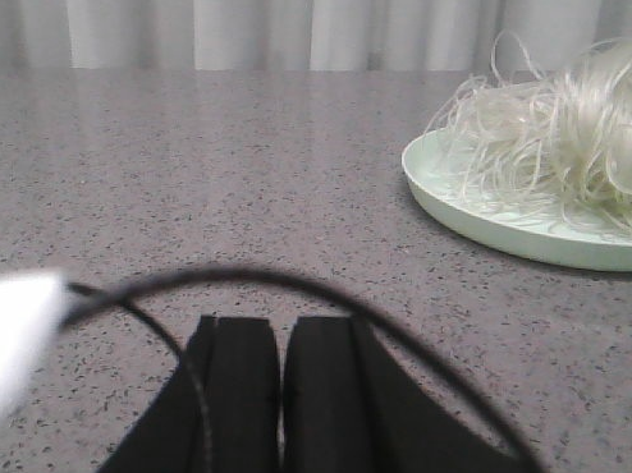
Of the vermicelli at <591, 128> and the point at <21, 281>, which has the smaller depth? The point at <21, 281>
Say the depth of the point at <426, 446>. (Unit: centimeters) 7.5 centimeters
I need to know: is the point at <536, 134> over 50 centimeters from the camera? No
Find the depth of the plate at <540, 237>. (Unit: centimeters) 29.4 centimeters
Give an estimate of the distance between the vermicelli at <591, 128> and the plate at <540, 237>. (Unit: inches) 3.0 inches
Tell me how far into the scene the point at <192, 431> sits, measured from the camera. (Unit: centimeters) 7.9 centimeters
